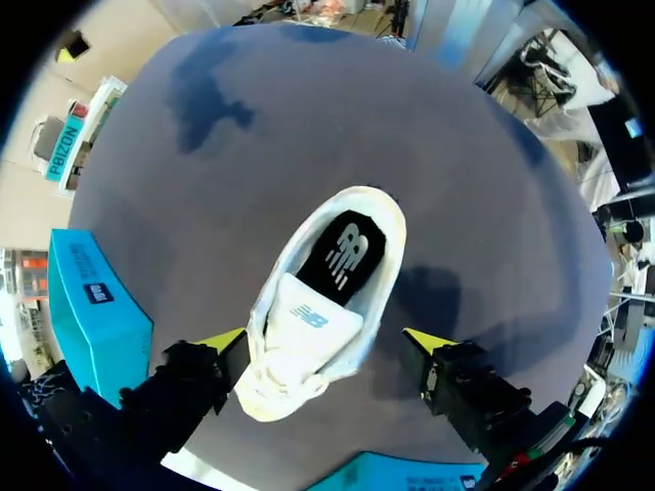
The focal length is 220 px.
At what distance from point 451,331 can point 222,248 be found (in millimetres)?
315

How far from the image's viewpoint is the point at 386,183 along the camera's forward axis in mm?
242

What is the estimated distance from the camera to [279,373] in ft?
0.491

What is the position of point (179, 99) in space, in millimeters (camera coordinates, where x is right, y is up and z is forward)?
(-294, 303, 278)

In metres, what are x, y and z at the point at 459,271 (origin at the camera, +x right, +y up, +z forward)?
(0.165, -0.026, 0.231)

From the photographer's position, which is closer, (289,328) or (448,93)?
(289,328)

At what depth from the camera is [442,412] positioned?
53mm

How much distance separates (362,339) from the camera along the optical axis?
0.472 ft

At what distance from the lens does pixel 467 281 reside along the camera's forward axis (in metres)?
0.230

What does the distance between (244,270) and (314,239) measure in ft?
0.404

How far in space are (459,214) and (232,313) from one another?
0.315 m

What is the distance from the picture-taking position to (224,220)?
0.258m

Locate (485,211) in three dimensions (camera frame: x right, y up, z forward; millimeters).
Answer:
(214, 53, 229)

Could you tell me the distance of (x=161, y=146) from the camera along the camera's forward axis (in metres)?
0.276

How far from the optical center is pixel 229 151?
26.1 cm

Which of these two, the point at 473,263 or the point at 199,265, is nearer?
the point at 473,263

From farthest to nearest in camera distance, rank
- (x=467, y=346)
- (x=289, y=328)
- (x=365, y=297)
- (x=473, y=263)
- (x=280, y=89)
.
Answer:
(x=280, y=89), (x=473, y=263), (x=365, y=297), (x=289, y=328), (x=467, y=346)

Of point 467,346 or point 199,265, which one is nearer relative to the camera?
point 467,346

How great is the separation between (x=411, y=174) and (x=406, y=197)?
0.032 meters

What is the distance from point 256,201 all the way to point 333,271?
134 millimetres

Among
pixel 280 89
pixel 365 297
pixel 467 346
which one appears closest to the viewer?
pixel 467 346

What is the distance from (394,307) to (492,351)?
7.28 inches

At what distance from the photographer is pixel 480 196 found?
0.755ft
